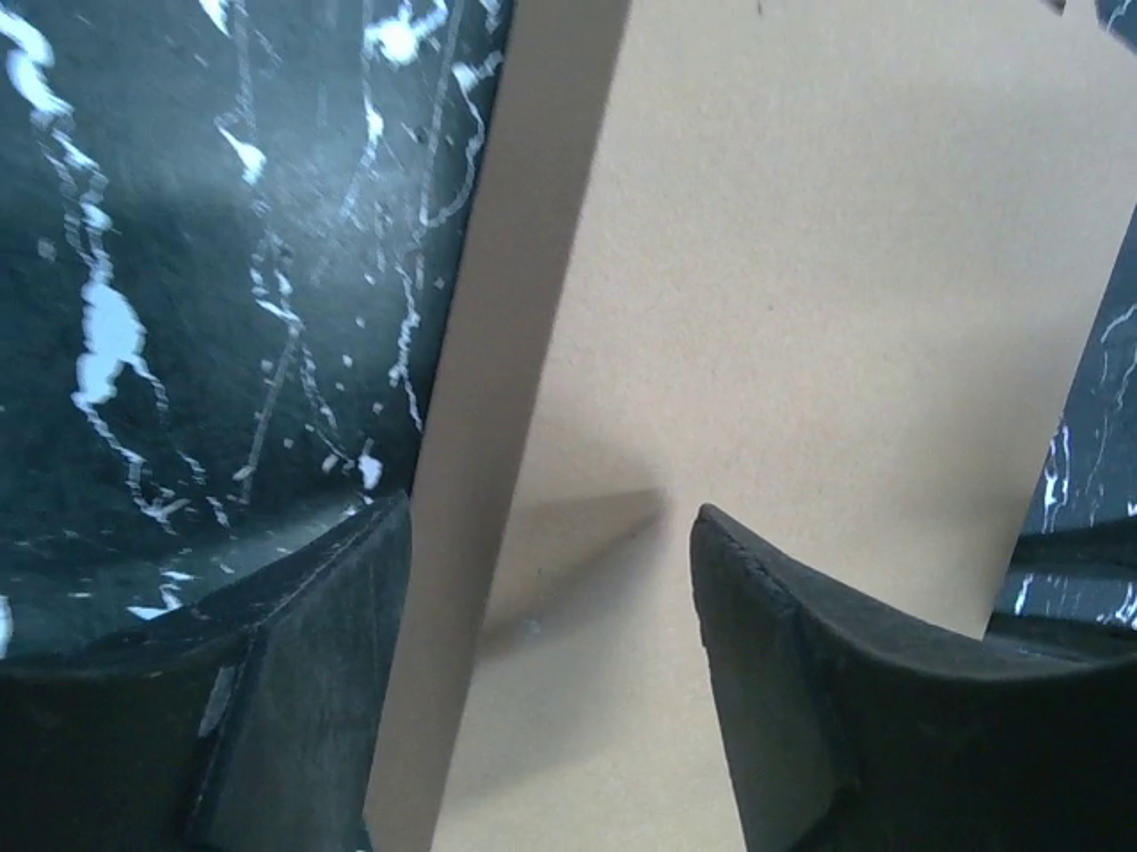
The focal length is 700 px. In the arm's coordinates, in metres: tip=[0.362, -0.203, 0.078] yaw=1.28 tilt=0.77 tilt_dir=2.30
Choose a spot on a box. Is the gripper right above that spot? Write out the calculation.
Box: pixel (835, 267)
Where the gripper would land: (547, 518)
Offset right in the picture ≈ 0.072 m
Offset up in the picture ≈ 0.053 m
Picture right, in the arm's axes = (cos(yaw), sin(yaw)) = (cos(1.28), sin(1.28)) = (0.287, 0.958)
Picture up, in the arm's axes = (-sin(yaw), cos(yaw)) = (-0.958, 0.287)
Move = offset right × picture right + offset up × picture up = 0.072 × (0.287, 0.958) + 0.053 × (-0.958, 0.287) = (-0.030, 0.084) m
Target = tip + move = (0.362, -0.203) + (-0.030, 0.084) = (0.332, -0.119) m
Length of the move = √((-0.030)² + 0.084²) = 0.089 m
Lined up (within 0.02 m)? 0.089 ≥ 0.02, so no
